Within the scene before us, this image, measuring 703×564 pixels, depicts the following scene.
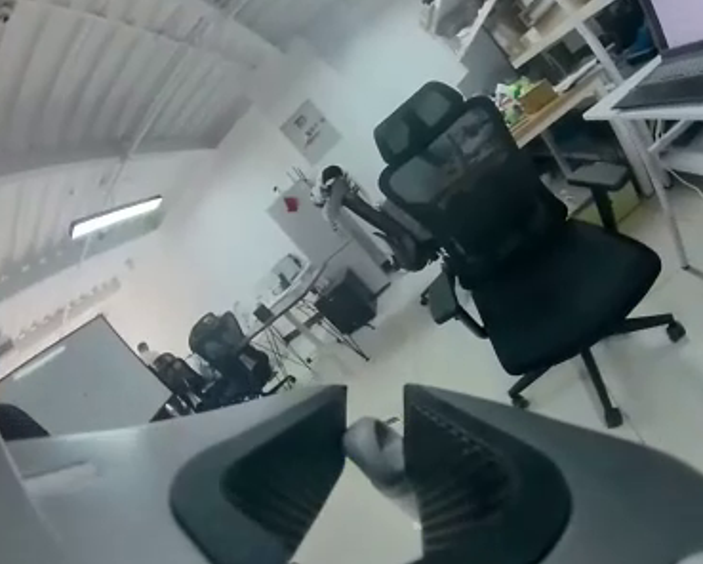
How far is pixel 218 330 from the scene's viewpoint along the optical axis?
2492 mm

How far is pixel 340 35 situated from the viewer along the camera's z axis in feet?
8.16

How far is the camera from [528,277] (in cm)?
84.5

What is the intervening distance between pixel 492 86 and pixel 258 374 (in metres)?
2.98

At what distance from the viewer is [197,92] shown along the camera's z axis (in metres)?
2.44

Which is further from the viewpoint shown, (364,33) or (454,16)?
(364,33)

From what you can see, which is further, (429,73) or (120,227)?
(120,227)

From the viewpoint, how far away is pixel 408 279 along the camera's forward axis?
9.646 ft

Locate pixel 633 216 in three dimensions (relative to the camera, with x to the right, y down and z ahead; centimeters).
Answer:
(151.1, -31.5, 110.9)

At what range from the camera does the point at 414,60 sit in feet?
8.07

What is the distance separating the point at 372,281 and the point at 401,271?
1.232 feet

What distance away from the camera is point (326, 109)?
9.220ft

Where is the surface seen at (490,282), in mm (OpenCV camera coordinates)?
(511, 11, 991)

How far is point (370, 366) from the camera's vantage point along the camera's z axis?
2140 millimetres

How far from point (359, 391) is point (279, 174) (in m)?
2.59

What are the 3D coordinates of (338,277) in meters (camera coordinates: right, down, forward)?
(-0.147, -0.051, 3.163)

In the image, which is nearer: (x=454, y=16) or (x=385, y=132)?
(x=385, y=132)

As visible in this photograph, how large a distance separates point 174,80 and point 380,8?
7.444ft

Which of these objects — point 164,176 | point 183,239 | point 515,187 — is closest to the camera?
point 515,187

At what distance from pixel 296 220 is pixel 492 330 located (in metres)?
2.54

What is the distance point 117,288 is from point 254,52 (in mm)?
4702

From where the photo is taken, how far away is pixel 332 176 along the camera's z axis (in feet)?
5.73

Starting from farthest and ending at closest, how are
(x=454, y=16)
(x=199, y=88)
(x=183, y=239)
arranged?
(x=183, y=239) → (x=199, y=88) → (x=454, y=16)
